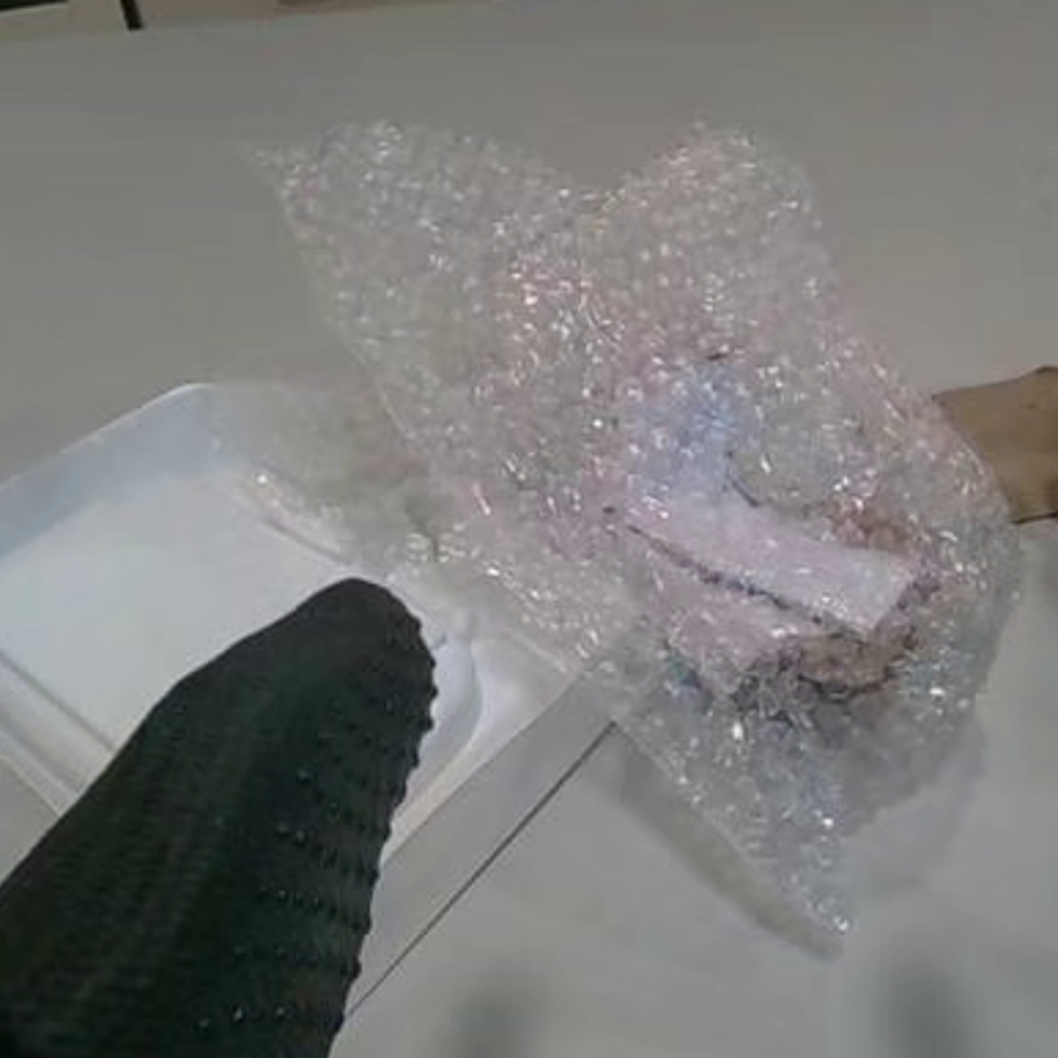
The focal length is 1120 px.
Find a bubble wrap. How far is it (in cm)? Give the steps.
Position in the image: (697, 483)
Edges: (477, 139), (895, 800)
Size in pixels = sqrt((895 - 477)^2 + (800 - 139)^2) = 782 px
Actual size: about 18.6 cm
Distance = focal length * actual size / size in pixels = 1120 * 18.6 / 782 = 26.6 cm
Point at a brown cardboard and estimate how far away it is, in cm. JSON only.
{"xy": [1018, 417], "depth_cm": 34.1}
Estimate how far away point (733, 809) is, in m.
0.22
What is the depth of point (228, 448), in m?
0.27
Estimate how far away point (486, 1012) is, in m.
0.20
